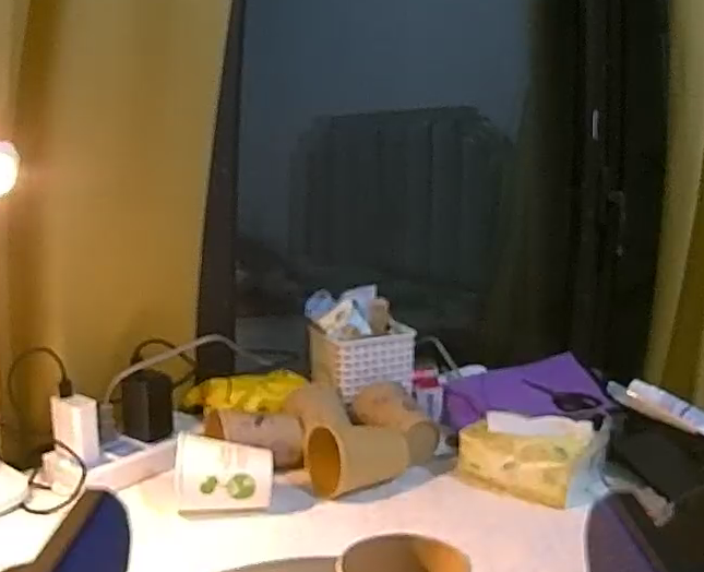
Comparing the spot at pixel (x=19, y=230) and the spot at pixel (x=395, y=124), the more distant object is the spot at pixel (x=395, y=124).
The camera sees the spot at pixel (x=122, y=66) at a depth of 23in.
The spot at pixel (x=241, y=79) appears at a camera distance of 30in.
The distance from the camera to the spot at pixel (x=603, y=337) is 52in.
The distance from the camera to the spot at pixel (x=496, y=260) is 51in.
